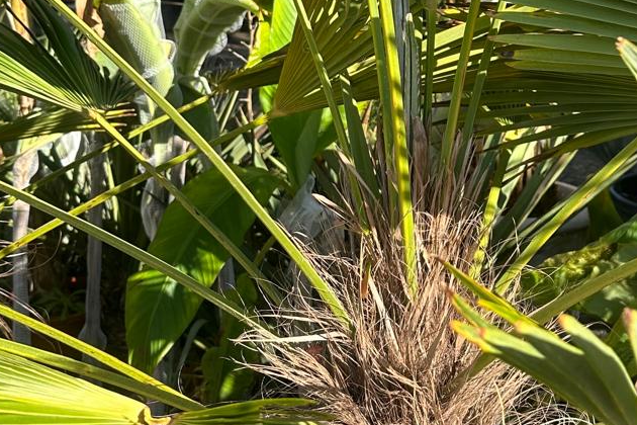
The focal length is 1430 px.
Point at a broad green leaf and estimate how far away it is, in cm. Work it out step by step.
Pixel: (189, 258)
Endpoints: (130, 363), (244, 170)
Size in the image = sqrt((244 - 130)**2 + (363 - 170)**2) = 224 px
Real size ~ 30.8 cm
Depth = focal length * real size / size in the image = 1430 * 30.8 / 224 = 196.6 cm
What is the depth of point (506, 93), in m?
1.497
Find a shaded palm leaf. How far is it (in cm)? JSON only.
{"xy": [9, 57], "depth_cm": 172.9}
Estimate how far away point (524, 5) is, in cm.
138.0
